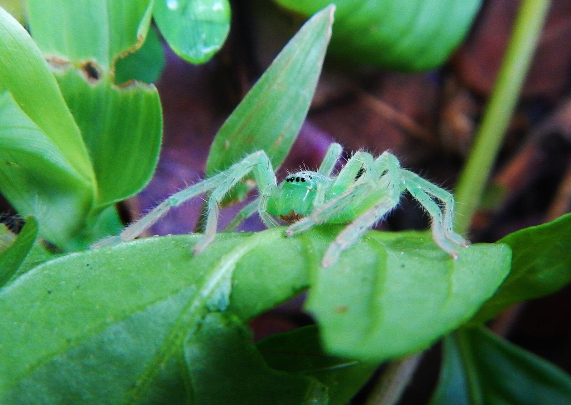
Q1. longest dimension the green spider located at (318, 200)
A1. about 0.033 metres

